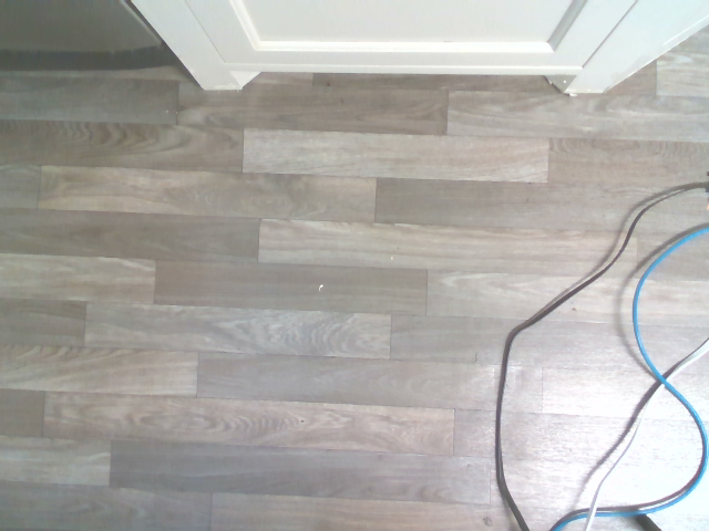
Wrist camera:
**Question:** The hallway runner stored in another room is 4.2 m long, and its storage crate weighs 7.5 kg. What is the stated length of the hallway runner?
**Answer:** The hallway runner is stated to be 4.2 m long.

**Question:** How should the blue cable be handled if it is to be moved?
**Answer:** It should be lifted gently and freed from the neighbouring cables without being pulled sharply.

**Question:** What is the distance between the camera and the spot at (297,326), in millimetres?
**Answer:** 985 millimeters

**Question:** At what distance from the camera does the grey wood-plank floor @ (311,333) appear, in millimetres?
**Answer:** 984 millimeters

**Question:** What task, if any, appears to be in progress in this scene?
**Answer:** No evident task in progress

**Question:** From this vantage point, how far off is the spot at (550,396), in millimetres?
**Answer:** 969 millimeters

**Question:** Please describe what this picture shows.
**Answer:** The picture shows a wood-look plank floor seen from above, with white panelled furniture or cabinetry along the top edge and several cables lying on the right.

